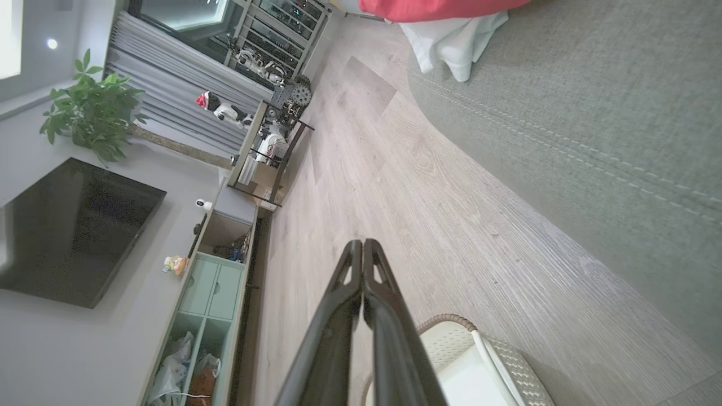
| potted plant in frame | Yes |
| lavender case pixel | No lavender case in view |
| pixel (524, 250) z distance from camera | 0.53m |
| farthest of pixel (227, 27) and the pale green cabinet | Pixel (227, 27) |
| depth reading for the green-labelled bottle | Not in view |
